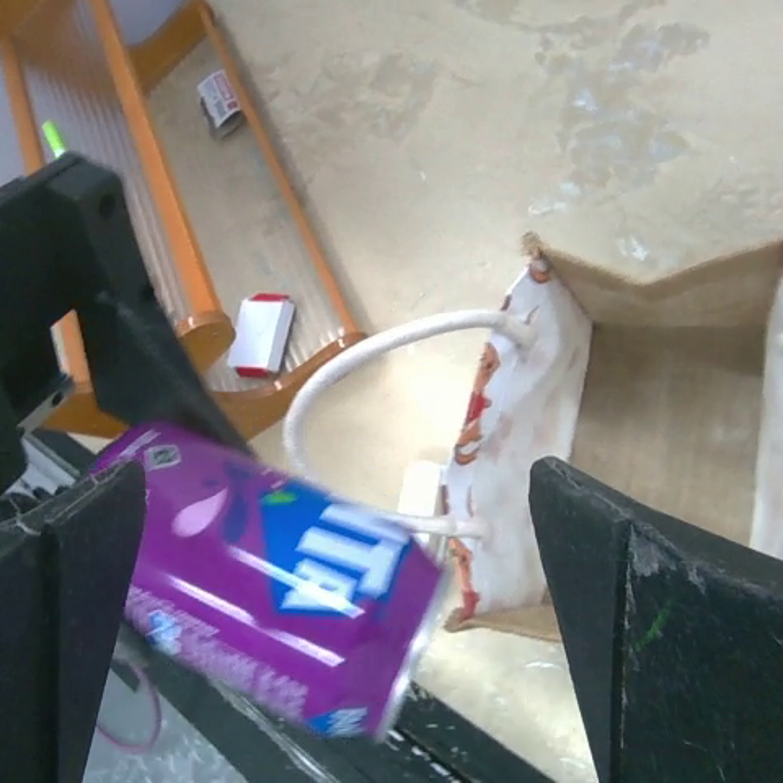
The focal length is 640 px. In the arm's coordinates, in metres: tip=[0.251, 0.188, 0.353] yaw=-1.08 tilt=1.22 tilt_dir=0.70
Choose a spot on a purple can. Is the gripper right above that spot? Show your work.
Purple can: pixel (278, 586)
Spot straight below the gripper: (598, 536)
Offset right in the picture ≈ -0.028 m
Offset up in the picture ≈ -0.027 m
Picture right, in the arm's axes = (cos(yaw), sin(yaw)) = (cos(-1.08), sin(-1.08)) = (0.471, -0.882)
Picture up, in the arm's axes = (-sin(yaw), cos(yaw)) = (0.882, 0.471)
Move = offset right × picture right + offset up × picture up = -0.028 × (0.471, -0.882) + (-0.027) × (0.882, 0.471) = (-0.037, 0.012) m
Goal = tip + move = (0.251, 0.188) + (-0.037, 0.012) = (0.214, 0.200) m
Distance to move = √((-0.037)² + 0.012²) = 0.039 m
Lined up (within 0.02 m)? 0.039 ≥ 0.02, so no
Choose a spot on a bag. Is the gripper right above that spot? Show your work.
Bag: pixel (692, 387)
Spot straight below the gripper: (598, 536)
Offset right in the picture ≈ 0.070 m
Offset up in the picture ≈ 0.093 m
Picture right, in the arm's axes = (cos(yaw), sin(yaw)) = (cos(-1.08), sin(-1.08)) = (0.471, -0.882)
Picture up, in the arm's axes = (-sin(yaw), cos(yaw)) = (0.882, 0.471)
Move = offset right × picture right + offset up × picture up = 0.070 × (0.471, -0.882) + 0.093 × (0.882, 0.471) = (0.115, -0.018) m
Goal = tip + move = (0.251, 0.188) + (0.115, -0.018) = (0.366, 0.170) m
Distance to move = √(0.115² + (-0.018)²) = 0.116 m
Lined up (within 0.02 m)? 0.116 ≥ 0.02, so no
